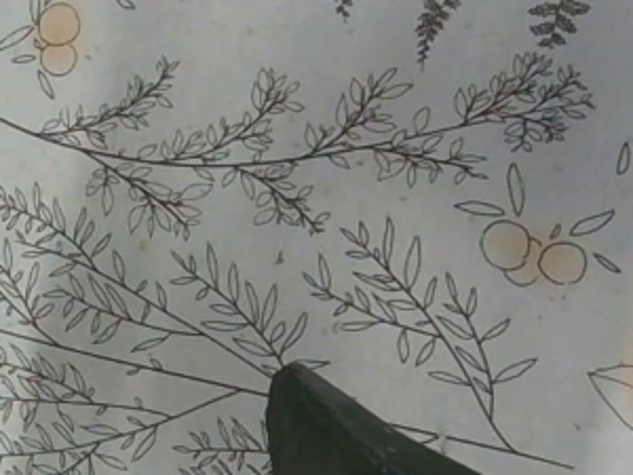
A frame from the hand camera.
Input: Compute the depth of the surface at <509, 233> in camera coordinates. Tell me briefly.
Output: The distance between the lens and the surface at <509, 233> is 18.7 centimeters.
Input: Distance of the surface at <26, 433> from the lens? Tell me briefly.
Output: The estimated depth of the surface at <26, 433> from the camera is 19.7 centimeters.
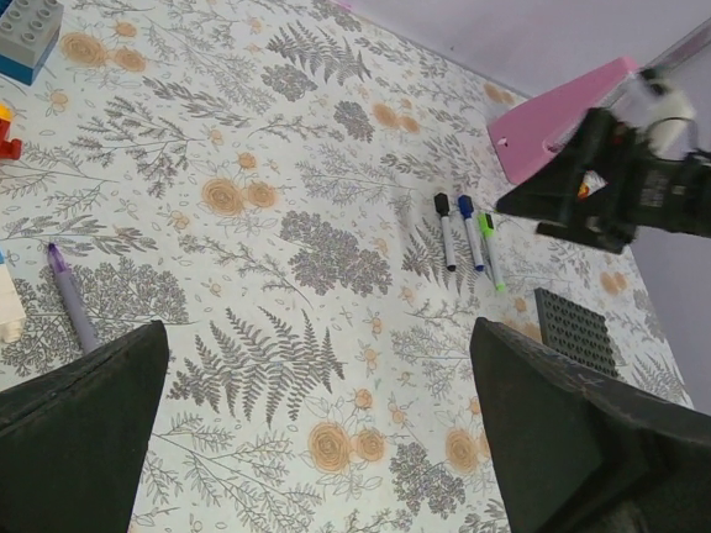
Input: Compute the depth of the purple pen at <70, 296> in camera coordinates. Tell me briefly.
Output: The distance between the lens and the purple pen at <70, 296> is 35.4 centimeters.
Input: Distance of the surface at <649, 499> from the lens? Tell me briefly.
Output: The estimated depth of the surface at <649, 499> from the camera is 7.0 centimeters.
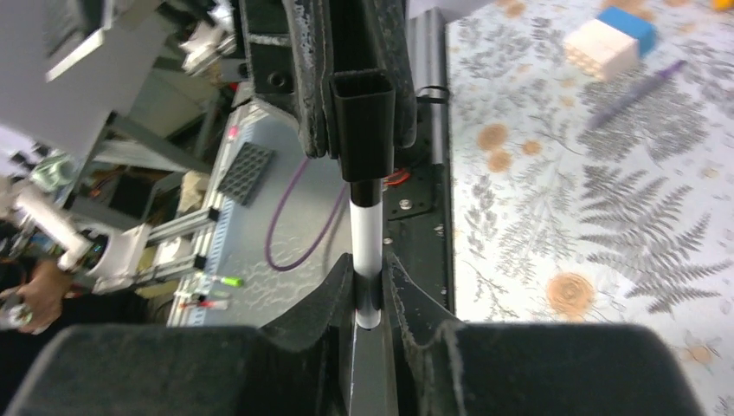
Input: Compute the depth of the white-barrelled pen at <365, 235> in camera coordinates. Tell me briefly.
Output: The distance between the lens and the white-barrelled pen at <365, 235> is 11.0 centimeters.
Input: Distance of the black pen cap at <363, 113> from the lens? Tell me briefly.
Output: The estimated depth of the black pen cap at <363, 113> from the camera is 7.9 centimeters.
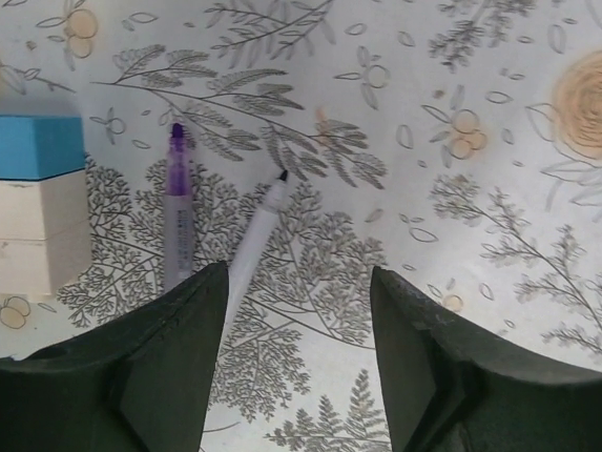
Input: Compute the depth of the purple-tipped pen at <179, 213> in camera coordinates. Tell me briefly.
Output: The distance between the lens and the purple-tipped pen at <179, 213> is 16.4 centimeters.
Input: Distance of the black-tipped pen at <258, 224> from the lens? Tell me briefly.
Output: The estimated depth of the black-tipped pen at <258, 224> from the camera is 16.8 centimeters.
